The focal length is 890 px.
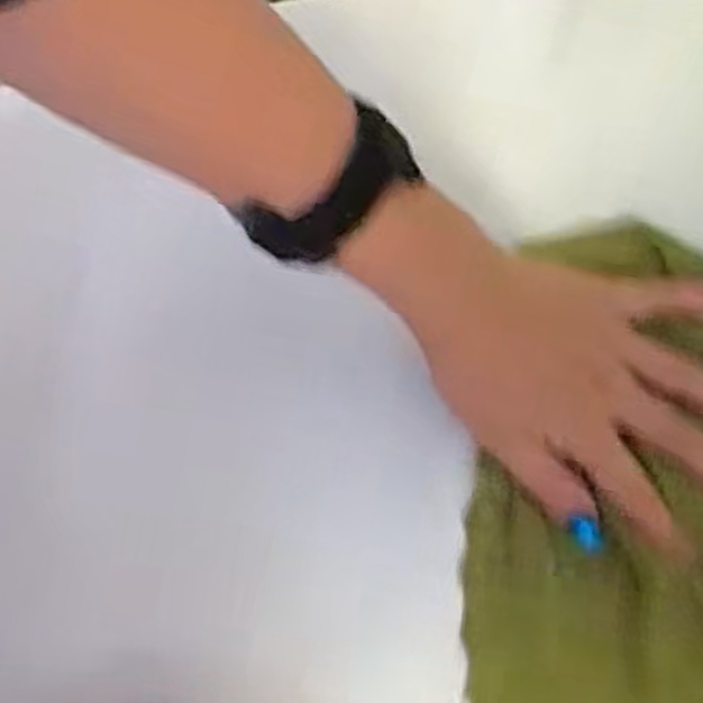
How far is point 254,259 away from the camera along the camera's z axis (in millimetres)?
461

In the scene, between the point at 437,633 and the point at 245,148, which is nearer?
the point at 245,148

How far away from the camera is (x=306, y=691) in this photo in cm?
37.2

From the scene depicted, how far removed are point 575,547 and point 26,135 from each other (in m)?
0.336

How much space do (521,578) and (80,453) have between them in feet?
0.766

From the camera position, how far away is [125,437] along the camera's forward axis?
18.32 inches

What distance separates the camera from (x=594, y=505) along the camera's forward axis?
0.364 meters

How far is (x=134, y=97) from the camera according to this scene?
0.259 meters

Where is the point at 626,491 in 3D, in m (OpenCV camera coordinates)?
(0.113, 0.057, 0.363)

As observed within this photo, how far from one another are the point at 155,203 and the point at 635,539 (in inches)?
11.42

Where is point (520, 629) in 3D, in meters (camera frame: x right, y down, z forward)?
(0.069, 0.112, 0.365)

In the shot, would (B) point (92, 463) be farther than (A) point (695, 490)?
Yes

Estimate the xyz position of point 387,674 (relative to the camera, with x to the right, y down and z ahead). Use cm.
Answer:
(1.5, 13.0, 37.1)

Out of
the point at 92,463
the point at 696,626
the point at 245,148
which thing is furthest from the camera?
the point at 92,463

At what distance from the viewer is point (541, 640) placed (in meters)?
0.362

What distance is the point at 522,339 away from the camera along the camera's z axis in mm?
363

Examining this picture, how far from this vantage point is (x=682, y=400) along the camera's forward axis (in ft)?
1.221

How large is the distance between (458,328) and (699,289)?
115 millimetres

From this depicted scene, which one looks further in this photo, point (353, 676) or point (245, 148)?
point (353, 676)

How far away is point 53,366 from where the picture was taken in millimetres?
482

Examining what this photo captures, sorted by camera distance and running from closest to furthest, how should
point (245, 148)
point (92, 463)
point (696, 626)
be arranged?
point (245, 148) → point (696, 626) → point (92, 463)

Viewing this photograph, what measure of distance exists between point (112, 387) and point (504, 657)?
0.790 ft

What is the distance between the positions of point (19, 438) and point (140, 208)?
0.437 ft
